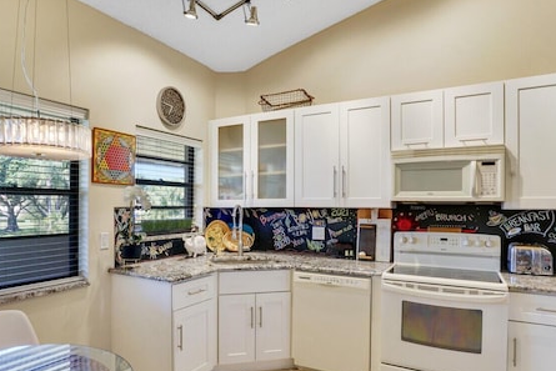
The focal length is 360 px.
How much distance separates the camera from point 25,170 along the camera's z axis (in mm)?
2185

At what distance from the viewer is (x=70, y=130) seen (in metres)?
1.40

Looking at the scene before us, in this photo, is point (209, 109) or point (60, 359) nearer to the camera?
point (60, 359)

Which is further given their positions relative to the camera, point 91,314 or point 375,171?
point 375,171

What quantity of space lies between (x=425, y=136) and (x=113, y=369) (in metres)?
2.54

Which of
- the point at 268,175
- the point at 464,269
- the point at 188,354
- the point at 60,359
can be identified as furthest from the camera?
the point at 268,175

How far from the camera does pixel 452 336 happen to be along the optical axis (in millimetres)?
2418

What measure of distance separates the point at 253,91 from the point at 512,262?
8.93 ft

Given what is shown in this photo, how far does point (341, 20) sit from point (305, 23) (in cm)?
35

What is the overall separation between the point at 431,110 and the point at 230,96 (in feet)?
6.49

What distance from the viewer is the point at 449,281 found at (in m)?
2.44

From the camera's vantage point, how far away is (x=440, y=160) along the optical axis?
2730 mm

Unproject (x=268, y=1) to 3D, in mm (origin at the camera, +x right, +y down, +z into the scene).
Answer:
(-94, -1425, 2919)

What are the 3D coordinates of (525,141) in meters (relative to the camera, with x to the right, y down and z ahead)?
(1.63, -0.28, 2.62)

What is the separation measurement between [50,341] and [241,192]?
1.95m

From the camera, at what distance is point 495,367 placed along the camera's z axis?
2328 mm

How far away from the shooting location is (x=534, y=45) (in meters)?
2.87

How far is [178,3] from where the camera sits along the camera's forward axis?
2699 millimetres

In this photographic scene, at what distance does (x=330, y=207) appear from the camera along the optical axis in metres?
3.24

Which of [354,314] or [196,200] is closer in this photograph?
[354,314]

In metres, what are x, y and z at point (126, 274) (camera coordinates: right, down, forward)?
(-1.12, 0.66, 2.54)

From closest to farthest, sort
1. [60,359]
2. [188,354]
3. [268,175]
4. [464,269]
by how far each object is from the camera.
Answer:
1. [60,359]
2. [188,354]
3. [464,269]
4. [268,175]

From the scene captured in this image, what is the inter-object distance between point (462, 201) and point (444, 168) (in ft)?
0.90
